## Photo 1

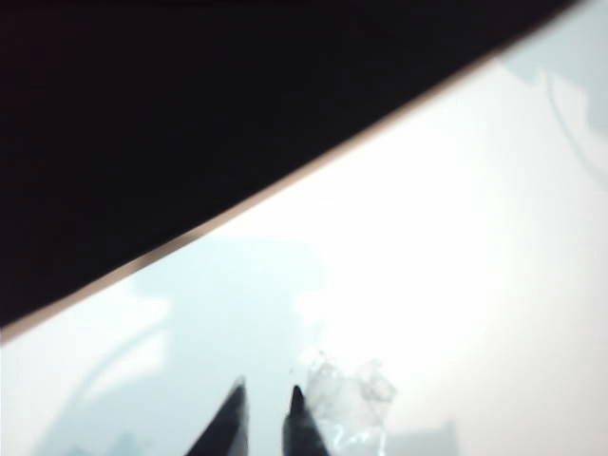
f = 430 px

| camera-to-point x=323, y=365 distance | 19.2cm |
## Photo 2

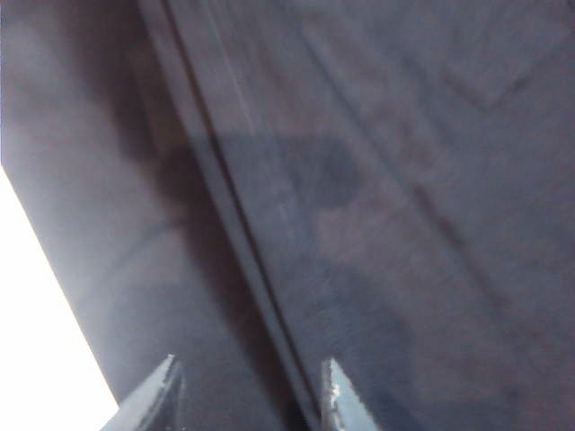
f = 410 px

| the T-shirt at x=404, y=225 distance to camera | 18.6cm |
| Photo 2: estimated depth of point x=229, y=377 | 15.6cm |
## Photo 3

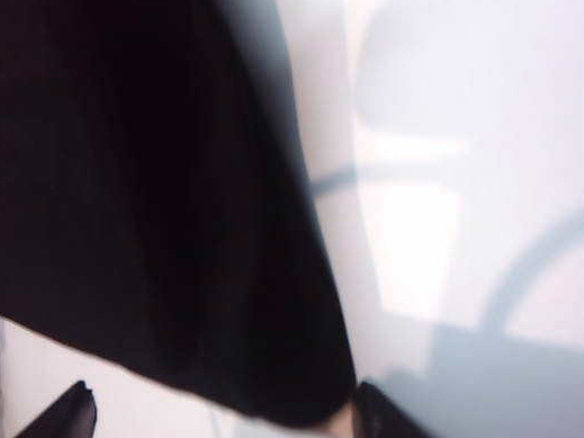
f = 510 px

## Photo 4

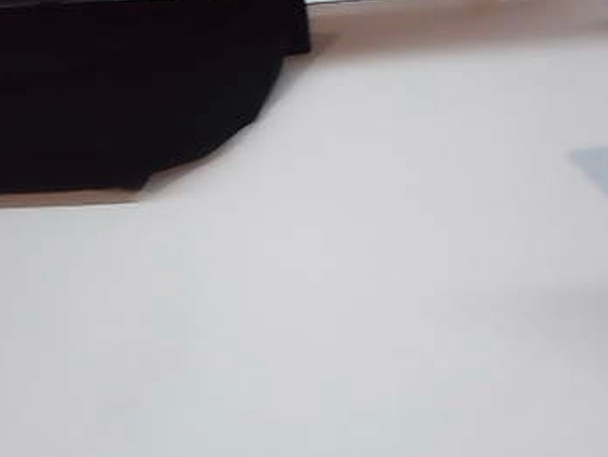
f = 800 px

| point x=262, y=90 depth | 51.7cm |
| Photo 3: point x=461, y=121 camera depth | 8.7cm |
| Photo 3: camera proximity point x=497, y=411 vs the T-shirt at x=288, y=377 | Point x=497, y=411 |
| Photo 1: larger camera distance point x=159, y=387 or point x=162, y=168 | Point x=162, y=168 |
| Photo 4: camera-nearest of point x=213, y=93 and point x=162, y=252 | Point x=162, y=252 |
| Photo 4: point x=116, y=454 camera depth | 28.2cm |
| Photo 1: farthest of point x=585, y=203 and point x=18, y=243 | Point x=585, y=203 |
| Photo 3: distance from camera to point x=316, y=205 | 11.8cm |
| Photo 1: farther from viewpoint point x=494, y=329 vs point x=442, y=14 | Point x=442, y=14 |
